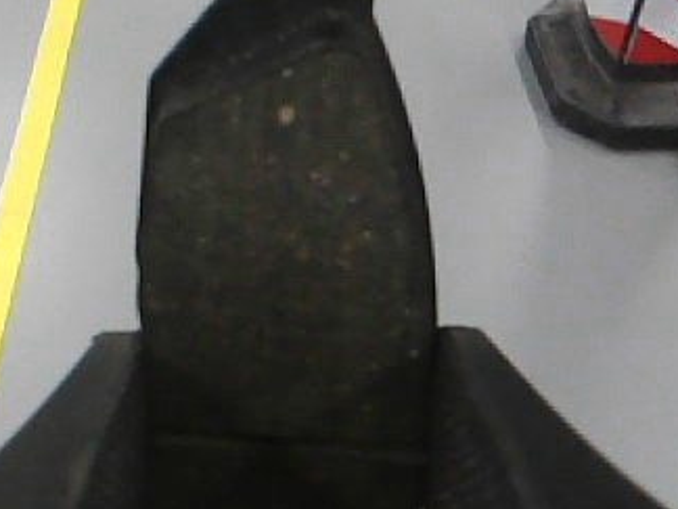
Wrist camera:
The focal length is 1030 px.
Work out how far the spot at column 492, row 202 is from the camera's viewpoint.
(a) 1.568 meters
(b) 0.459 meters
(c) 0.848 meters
(a) 1.568 meters
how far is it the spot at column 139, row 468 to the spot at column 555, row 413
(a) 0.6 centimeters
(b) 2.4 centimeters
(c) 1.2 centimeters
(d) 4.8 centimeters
(d) 4.8 centimeters
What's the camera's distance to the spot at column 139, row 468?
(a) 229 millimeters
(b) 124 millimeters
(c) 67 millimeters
(b) 124 millimeters
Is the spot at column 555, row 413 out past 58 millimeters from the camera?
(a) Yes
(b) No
(a) Yes
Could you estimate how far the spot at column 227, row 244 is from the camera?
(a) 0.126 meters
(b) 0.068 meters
(a) 0.126 meters
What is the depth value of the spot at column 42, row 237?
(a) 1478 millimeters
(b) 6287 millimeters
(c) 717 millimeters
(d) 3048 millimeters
(a) 1478 millimeters
